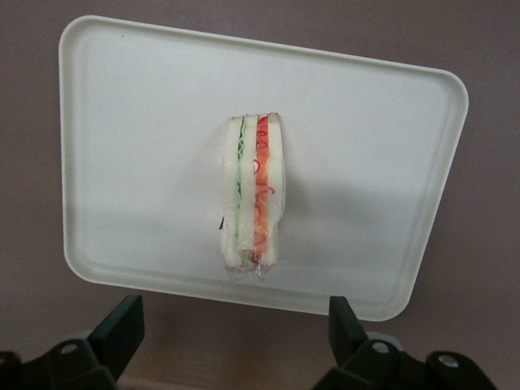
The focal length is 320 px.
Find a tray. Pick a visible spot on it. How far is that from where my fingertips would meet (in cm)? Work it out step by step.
Where the fingertips would meet: pixel (238, 300), depth ≈ 16.3 cm
Tray: pixel (146, 97), depth ≈ 30.1 cm
Ahead = object depth - fingertip depth = 30.1 - 16.3 = 13.8 cm
Right of the fingertips ≈ -9.9 cm
Down from the fingertips ≈ -15.0 cm
Straight-line distance = √(ahead² + right² + down²) = √(13.8² + (-9.9)² + (-15.0)²) = 22.7 cm
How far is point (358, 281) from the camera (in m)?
0.35
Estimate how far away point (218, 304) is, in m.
0.36
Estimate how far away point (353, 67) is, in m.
0.29
